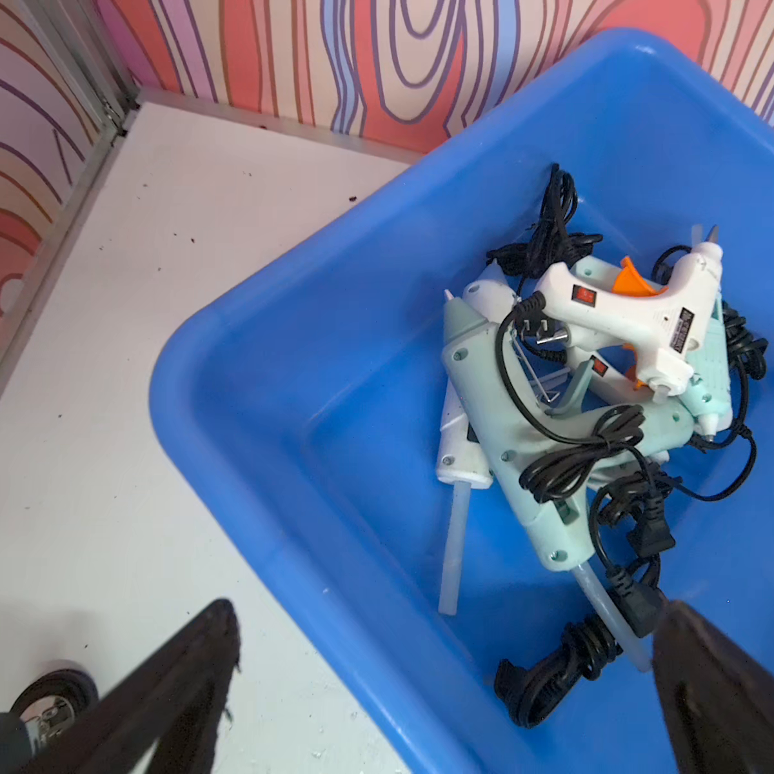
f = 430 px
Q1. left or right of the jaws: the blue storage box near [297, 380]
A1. Left

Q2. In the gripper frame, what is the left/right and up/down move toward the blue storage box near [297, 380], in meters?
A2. 0.091 meters to the left, 0.033 meters down

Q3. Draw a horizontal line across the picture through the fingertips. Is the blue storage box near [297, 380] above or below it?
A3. Above

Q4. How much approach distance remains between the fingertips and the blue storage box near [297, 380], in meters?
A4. 0.177 meters

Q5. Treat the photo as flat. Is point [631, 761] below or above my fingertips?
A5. Below

